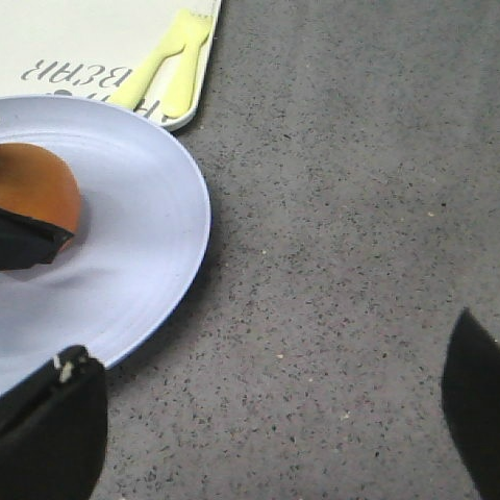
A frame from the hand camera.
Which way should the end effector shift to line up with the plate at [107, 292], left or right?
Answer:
left
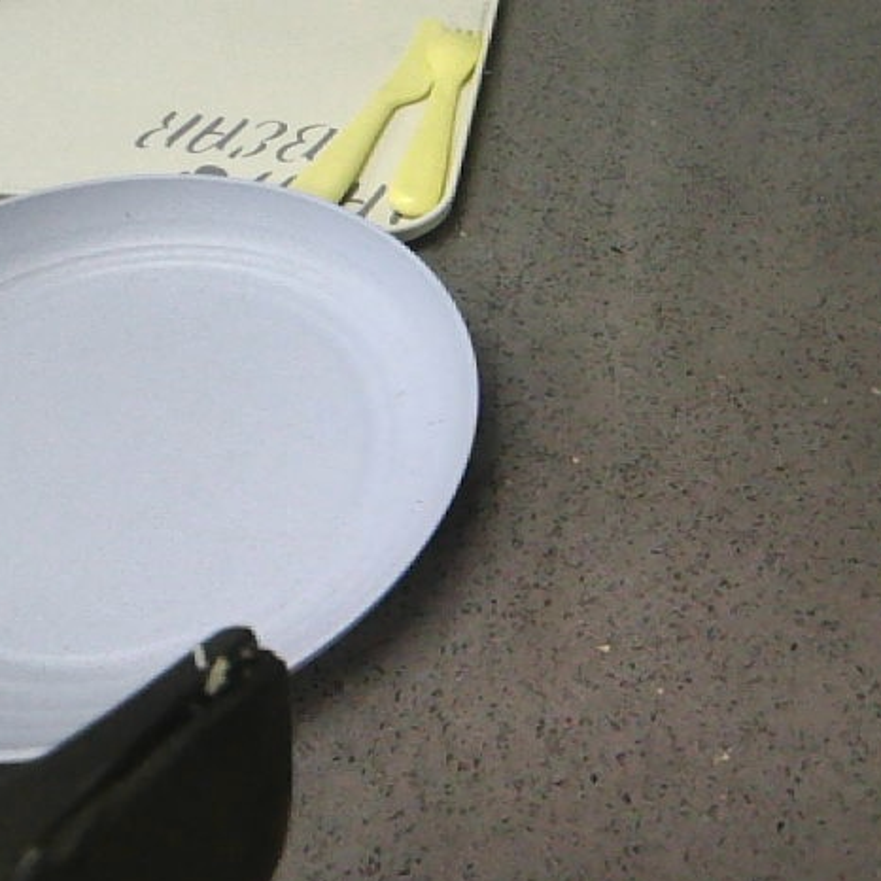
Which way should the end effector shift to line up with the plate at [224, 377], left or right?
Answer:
left
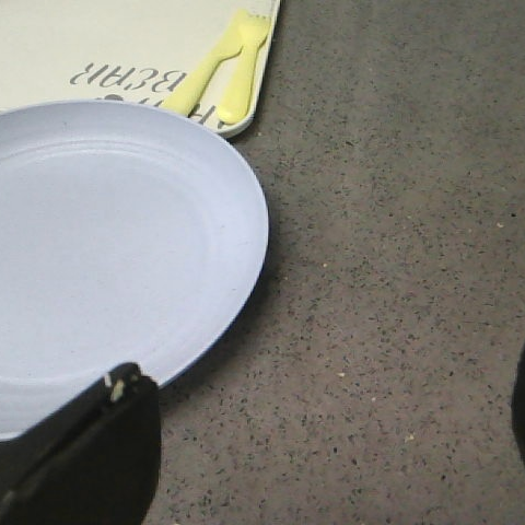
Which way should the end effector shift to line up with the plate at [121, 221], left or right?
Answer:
left
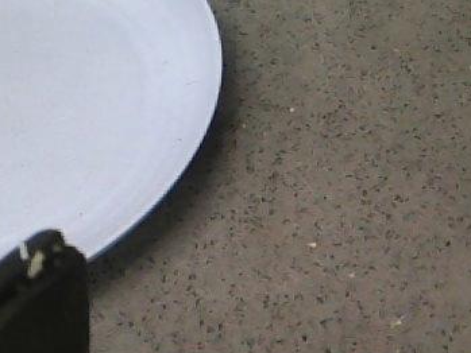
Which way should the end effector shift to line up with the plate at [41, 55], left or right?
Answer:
left
